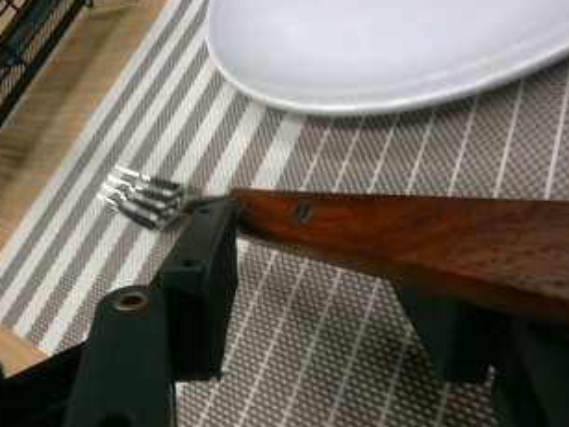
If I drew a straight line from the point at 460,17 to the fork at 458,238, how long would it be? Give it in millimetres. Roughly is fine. around 130 mm
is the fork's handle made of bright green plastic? no, the handle is reddish-brown and looks like wood.
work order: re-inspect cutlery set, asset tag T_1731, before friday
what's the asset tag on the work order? the asset tag is T_1731.
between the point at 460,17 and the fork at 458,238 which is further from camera the point at 460,17
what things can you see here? there's a fork with a wooden handle, a white plate, a striped placemat, black gripper fingers and part of a black wire object in the corner.
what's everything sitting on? it's a striped woven placemat on a light wooden surface.
